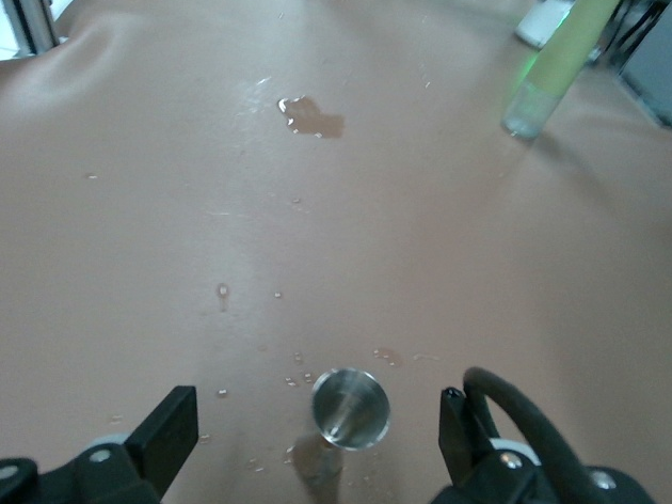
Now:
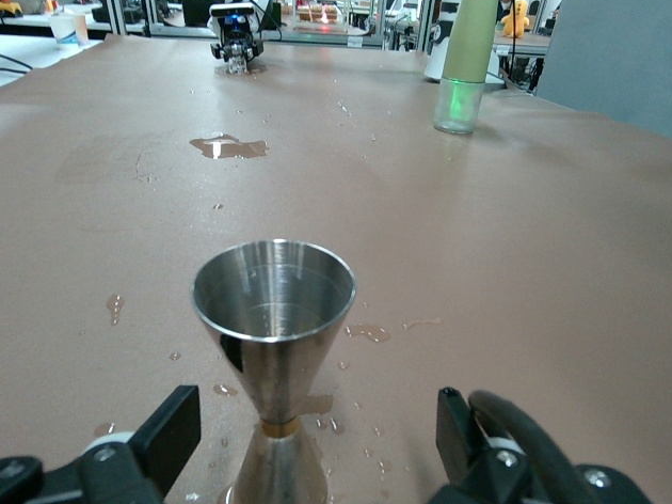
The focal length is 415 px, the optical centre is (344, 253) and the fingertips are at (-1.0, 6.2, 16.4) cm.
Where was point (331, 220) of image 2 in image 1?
[383, 234]
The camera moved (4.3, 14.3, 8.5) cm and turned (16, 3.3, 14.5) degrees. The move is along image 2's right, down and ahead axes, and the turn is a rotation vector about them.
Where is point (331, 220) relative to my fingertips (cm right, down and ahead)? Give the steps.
Same point in image 1: (383, 234)
Lens distortion: small
Without the rotation = (383, 234) rotated by (-16, -3.3, -14.5) degrees = (368, 344)
Disparity in y = 344 - 220 = 124 px
Pixels from centre = 344 - 253 = 91 px
Depth = (focal length × move down - pixels from centre × move ahead) / disparity = (415 × 14.3 - 91 × 8.5) / 124 = (5934.5 - 773.5) / 124 = 5161 / 124 = 41.6 cm
Right of the camera = (x - centre x) × depth / focal length = (331 - 344) × 41.6 / 415 = -1.3 cm
Down from the camera = (y - centre y) × depth / focal length = (220 - 253) × 41.6 / 415 = -3.3 cm
Offset = (right, down, depth) - fingertips = (-1.3, -3.3, 41.6) - (-1.0, 6.2, 16.4) = (-0.3, -9.5, 25.2) cm
If I closed now, would that point be between the fingertips? no
